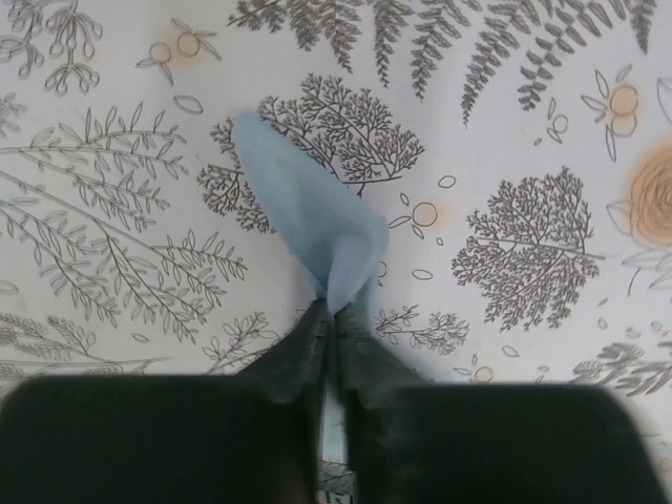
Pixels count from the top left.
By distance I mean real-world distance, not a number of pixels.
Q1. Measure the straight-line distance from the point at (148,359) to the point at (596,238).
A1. 6.9 inches.

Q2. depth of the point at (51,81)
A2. 4.9 inches.

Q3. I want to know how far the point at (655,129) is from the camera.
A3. 5.8 inches.

